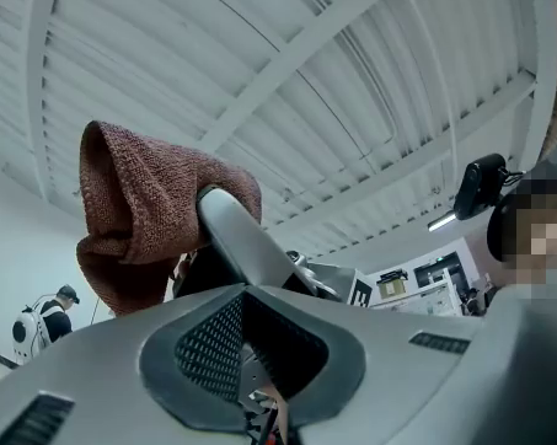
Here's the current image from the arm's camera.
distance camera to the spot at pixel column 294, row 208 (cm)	218
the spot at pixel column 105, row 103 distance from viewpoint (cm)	86
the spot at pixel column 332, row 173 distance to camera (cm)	171
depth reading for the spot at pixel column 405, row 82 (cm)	97
